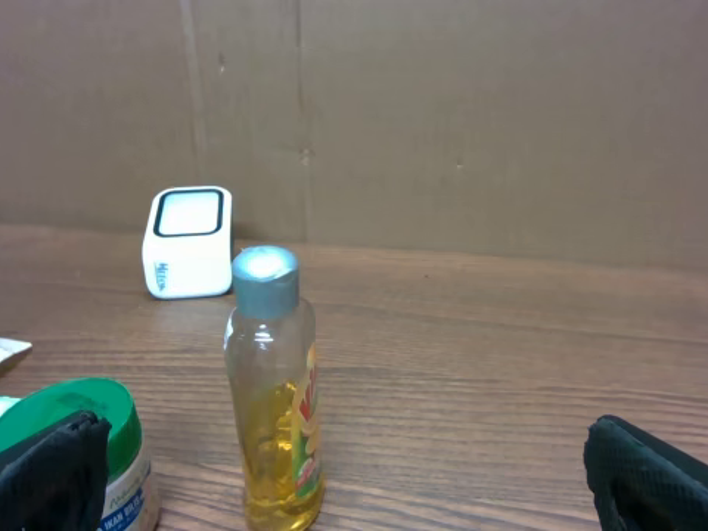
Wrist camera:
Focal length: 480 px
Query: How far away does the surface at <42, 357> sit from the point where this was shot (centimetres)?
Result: 42.2
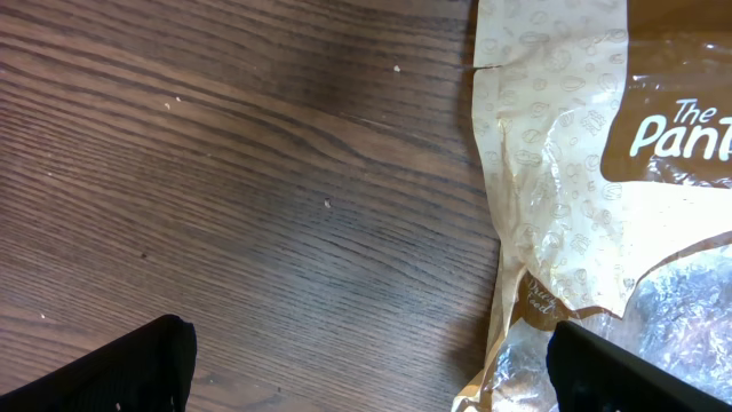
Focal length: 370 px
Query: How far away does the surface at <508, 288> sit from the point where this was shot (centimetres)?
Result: 15.3
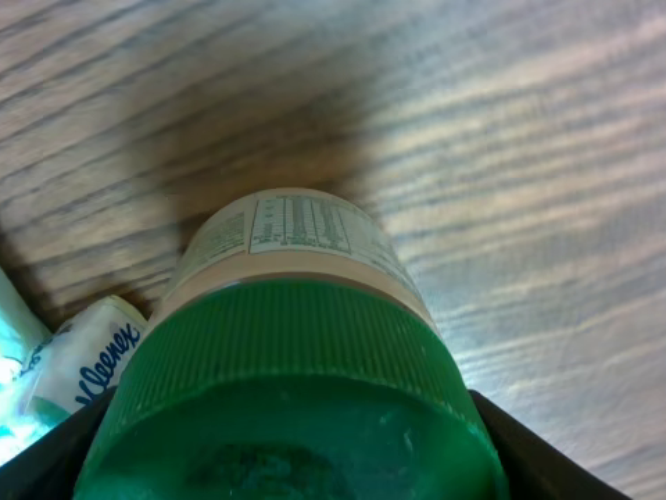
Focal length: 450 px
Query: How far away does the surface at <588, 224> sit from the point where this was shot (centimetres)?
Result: 14.8
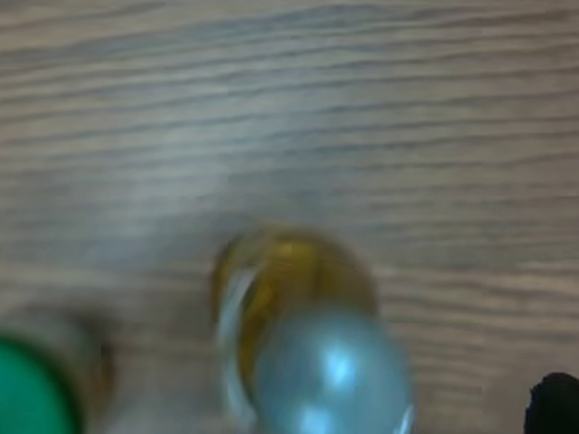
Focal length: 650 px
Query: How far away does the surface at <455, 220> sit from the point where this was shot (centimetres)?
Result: 30.2
